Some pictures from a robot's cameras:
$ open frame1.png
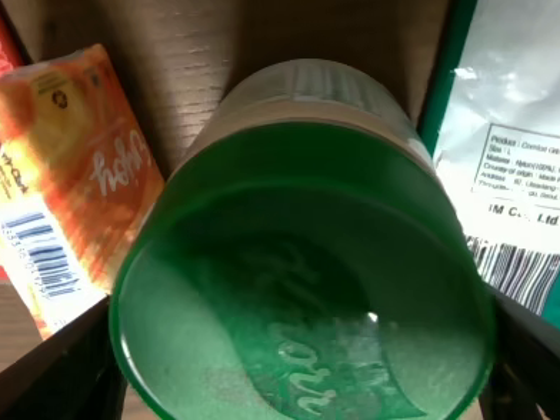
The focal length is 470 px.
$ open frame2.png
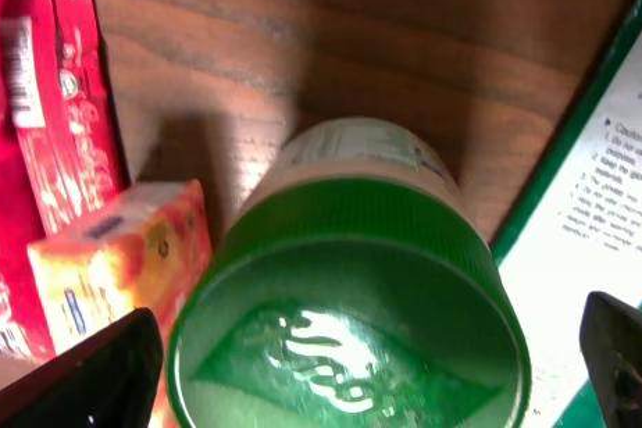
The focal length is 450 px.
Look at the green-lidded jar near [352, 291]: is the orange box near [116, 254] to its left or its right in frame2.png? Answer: left
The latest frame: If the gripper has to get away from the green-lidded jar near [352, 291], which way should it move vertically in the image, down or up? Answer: down
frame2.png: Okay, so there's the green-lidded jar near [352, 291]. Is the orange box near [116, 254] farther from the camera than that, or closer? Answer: farther
